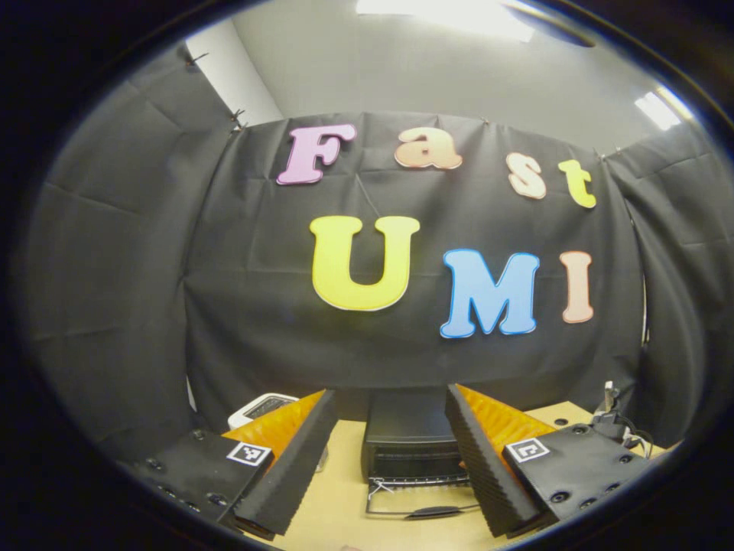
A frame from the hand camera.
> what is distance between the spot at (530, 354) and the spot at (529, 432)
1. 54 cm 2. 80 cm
2
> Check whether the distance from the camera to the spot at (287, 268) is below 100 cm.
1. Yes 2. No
1
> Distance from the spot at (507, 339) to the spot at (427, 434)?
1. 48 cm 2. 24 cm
1
